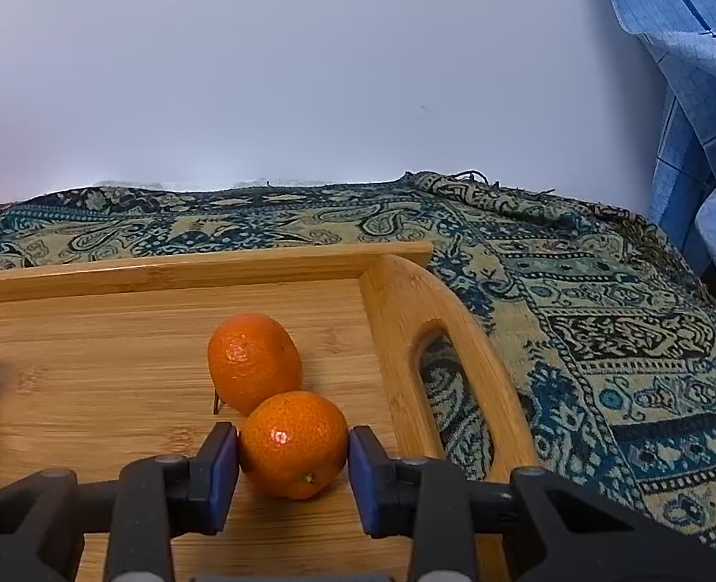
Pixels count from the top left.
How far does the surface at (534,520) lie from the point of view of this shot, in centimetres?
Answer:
7.4 centimetres
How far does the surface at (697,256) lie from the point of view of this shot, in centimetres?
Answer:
55.0 centimetres
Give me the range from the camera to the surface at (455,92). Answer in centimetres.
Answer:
54.6 centimetres
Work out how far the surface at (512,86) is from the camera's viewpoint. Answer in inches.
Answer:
21.4 inches
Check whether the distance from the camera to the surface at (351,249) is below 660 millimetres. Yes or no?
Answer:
yes
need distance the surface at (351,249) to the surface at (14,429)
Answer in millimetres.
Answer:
199 millimetres
